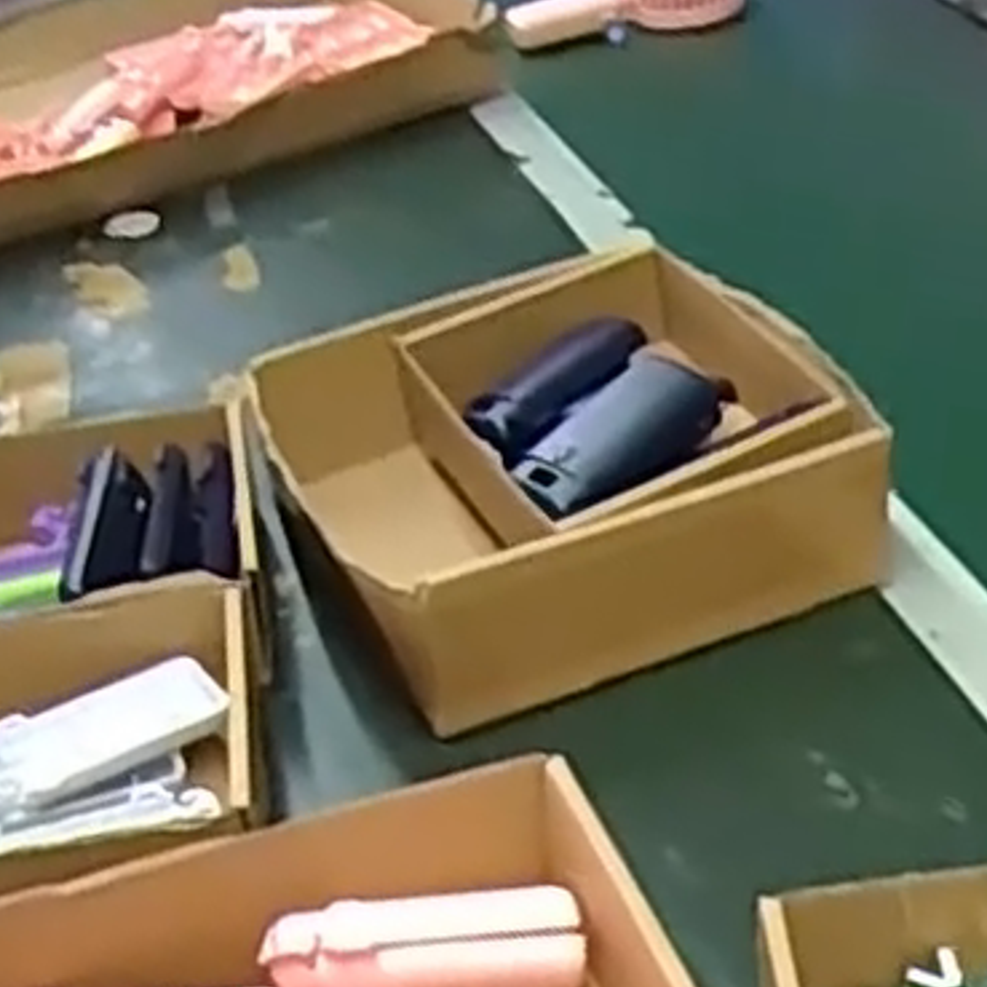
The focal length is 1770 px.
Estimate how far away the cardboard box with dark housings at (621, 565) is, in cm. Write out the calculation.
Edges: (329, 558), (848, 376)
Physical size ≈ 23.4 cm
Apparent size = sqrt((848 - 329)^2 + (558 - 376)^2) = 550 px
Distance = focal length * physical size / apparent size = 1770 * 23.4 / 550 = 75.3 cm
